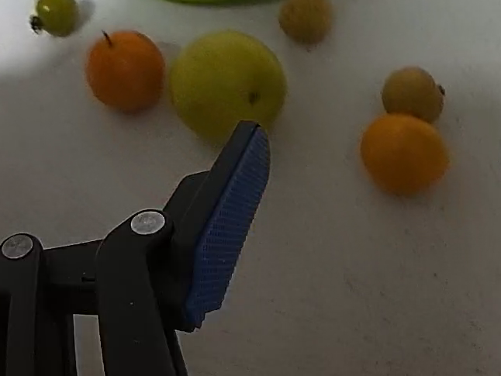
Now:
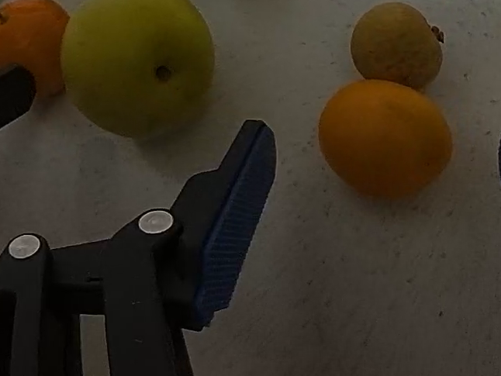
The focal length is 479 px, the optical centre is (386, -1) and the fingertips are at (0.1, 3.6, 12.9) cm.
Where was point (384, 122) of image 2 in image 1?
[405, 140]
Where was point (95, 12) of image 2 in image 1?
[205, 48]
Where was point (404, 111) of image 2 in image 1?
[419, 134]
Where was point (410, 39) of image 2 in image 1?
[422, 91]
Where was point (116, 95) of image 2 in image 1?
[217, 112]
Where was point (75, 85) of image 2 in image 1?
[182, 102]
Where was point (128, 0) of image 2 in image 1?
[232, 46]
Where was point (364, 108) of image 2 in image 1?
[389, 132]
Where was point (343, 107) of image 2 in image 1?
[373, 132]
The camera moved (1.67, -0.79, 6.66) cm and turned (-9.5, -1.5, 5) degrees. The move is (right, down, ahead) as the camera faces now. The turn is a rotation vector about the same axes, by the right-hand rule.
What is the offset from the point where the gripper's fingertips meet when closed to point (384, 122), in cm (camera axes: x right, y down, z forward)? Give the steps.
Match in image 1: (405, 140)
Lens distortion: small
Corrected for the turn = (405, 140) rotated by (9.5, 1.5, -5) degrees = (425, 55)
Disparity in y = 55 − 122 = -67 px
Pixels from centre = 55 − (-1) = 56 px
Depth = (focal length × move down − pixels from centre × move ahead) / disparity = (479 × (-0.79) − 56 × 6.66) / (-67) = (-378.41 − 372.96) / (-67) = -751.37 / (-67) = 11.2 cm
Right of the camera = (x − centre x) × depth / focal length = (384 − 386) × 11.2 / 479 = 0.0 cm
Down from the camera = (y − centre y) × depth / focal length = (122 − (-1)) × 11.2 / 479 = 2.9 cm
Offset = (right, down, depth) − fingertips = (0.0, 2.9, 11.2) − (0.1, 3.6, 12.9) = (-0.1, -0.7, -1.7) cm
Is that point where the fingertips would close? maybe
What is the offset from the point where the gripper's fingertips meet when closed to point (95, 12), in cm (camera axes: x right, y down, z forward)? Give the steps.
Match in image 1: (205, 48)
Lens distortion: too large to triangulate
Depth ≈ 12.0 cm
Right of the camera ≈ -8.4 cm
Down from the camera ≈ 0.4 cm
Offset = (right, down, depth) − fingertips = (-8.4, 0.4, 12.0) − (0.1, 3.6, 12.9) = (-8.5, -3.2, -0.9) cm
Is that point where the fingertips would close? no
